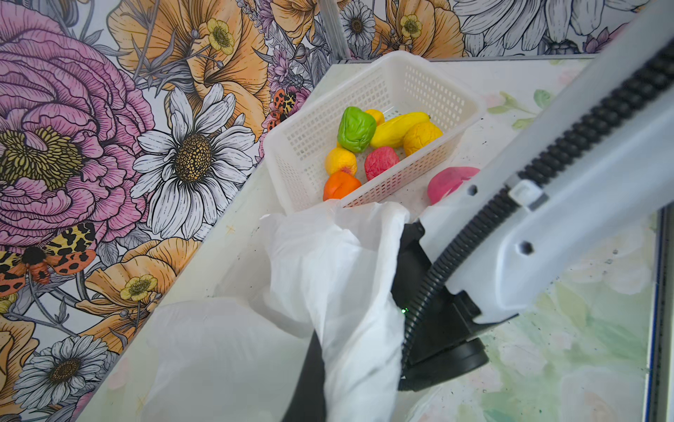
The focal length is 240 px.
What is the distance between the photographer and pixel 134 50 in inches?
16.25

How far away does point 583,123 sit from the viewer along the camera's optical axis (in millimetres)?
87

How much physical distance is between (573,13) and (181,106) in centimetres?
81.7

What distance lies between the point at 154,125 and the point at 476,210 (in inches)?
22.02

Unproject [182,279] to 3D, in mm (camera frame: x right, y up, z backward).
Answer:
(-337, -164, -545)

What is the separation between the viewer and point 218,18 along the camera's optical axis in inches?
19.78

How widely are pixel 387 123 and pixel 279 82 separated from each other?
1.179 feet

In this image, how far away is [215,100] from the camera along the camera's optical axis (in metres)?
0.540

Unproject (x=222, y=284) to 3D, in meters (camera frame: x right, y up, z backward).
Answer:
(-0.223, -0.159, -0.496)

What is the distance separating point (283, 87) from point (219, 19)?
21.1 centimetres

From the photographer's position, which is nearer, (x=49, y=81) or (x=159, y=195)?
(x=49, y=81)

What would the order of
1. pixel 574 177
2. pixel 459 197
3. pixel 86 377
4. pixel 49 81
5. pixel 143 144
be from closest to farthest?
pixel 574 177, pixel 459 197, pixel 49 81, pixel 143 144, pixel 86 377

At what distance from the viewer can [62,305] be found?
0.429 meters

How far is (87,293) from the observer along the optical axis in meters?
0.453

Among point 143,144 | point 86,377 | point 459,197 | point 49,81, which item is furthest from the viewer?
point 86,377

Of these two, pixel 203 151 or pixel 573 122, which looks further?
pixel 203 151

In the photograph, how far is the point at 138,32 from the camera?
411 millimetres

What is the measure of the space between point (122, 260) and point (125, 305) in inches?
3.99

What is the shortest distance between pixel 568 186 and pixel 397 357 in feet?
0.286

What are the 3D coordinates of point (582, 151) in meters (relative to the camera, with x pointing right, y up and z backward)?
(0.093, 0.018, -0.086)

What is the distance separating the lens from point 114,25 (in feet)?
1.265

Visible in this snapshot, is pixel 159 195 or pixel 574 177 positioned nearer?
pixel 574 177

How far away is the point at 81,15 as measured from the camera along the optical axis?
1.171ft
